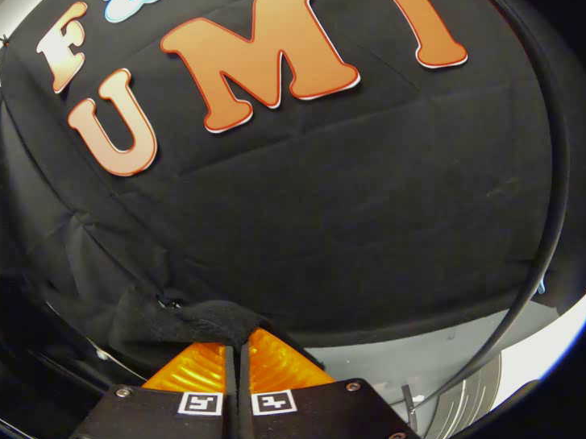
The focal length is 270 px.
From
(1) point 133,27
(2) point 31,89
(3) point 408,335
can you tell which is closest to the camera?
(1) point 133,27

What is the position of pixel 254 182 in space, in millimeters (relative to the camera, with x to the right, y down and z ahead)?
(-95, -104, 627)

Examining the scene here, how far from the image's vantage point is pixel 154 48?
43.6 cm

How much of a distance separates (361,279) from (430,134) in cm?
52.0

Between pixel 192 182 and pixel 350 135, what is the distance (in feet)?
1.397

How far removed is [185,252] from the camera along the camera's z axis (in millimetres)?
799

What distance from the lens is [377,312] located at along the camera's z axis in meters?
0.918

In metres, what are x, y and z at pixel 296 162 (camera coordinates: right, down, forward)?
(0.011, -0.151, 0.590)

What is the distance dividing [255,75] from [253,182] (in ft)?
0.969

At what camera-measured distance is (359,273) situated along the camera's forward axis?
0.781m

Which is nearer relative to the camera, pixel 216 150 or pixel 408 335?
pixel 216 150

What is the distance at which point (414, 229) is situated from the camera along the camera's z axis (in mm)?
665

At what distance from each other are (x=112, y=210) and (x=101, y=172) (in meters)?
0.161

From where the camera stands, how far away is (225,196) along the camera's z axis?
656 millimetres

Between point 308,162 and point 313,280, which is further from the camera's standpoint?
point 313,280

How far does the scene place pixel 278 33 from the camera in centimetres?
42.4

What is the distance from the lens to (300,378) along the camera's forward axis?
0.088 meters
